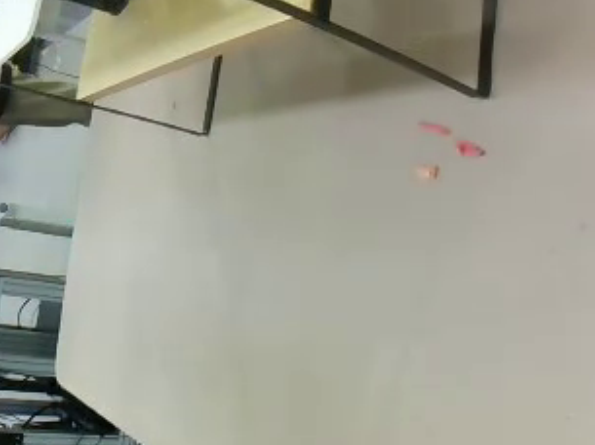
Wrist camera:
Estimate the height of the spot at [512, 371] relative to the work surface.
roughly 0.0 cm
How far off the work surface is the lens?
roughly 38.1 cm
